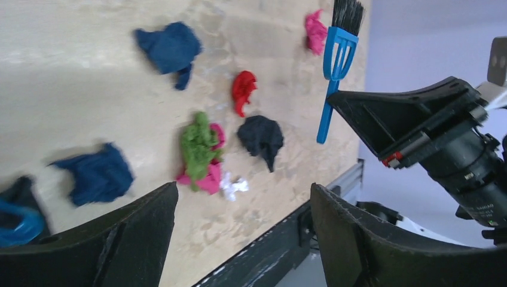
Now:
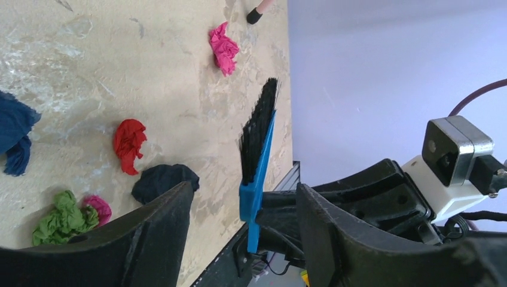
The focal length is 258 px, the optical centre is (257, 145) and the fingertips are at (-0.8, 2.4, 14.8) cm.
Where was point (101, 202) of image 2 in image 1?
[220, 130]
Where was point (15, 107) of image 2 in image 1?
[194, 39]
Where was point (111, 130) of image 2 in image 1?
[232, 77]
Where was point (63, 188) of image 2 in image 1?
[200, 111]
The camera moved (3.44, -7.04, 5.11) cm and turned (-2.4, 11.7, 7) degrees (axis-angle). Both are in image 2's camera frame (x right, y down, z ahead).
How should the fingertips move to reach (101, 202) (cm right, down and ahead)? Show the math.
In image 1: (220, 130)
Lens distortion: small
Without the rotation = (220, 130) rotated by (2.4, -11.7, -7) degrees = (161, 126)
Disparity in y = 126 - 202 = -76 px
Pixels from centre = 126 - 145 = -19 px
Depth = (focal length * move down - pixels from centre * move ahead) / disparity = (258 * (-7.04) - (-19) * 5.11) / (-76) = (-1816.32 - (-97.09)) / (-76) = -1719.23 / (-76) = 22.6 cm
Right of the camera ≈ -13.8 cm
Down from the camera ≈ 5.1 cm
From the fingertips = (right, down, depth) - fingertips = (-13.8, 5.1, 22.6) - (-0.8, 2.4, 14.8) = (-13.0, 2.7, 7.8) cm
Between the fingers? no
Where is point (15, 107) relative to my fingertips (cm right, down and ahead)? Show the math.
In image 1: (194, 39)
Lens distortion: small
Without the rotation = (194, 39) rotated by (2.4, -11.7, -7) degrees = (118, 30)
Disparity in x = 118 - 15 = 103 px
Pixels from centre = 118 - 257 = -139 px
Depth = (focal length * move right - pixels from centre * move ahead) / disparity = (258 * 3.44 - (-139) * 5.11) / 103 = (887.52 - (-710.29)) / 103 = 1597.81 / 103 = 15.5 cm
Right of the camera ≈ -14.7 cm
Down from the camera ≈ -2.3 cm
From the fingertips = (right, down, depth) - fingertips = (-14.7, -2.3, 15.5) - (-0.8, 2.4, 14.8) = (-13.9, -4.7, 0.7) cm
Between the fingers? no
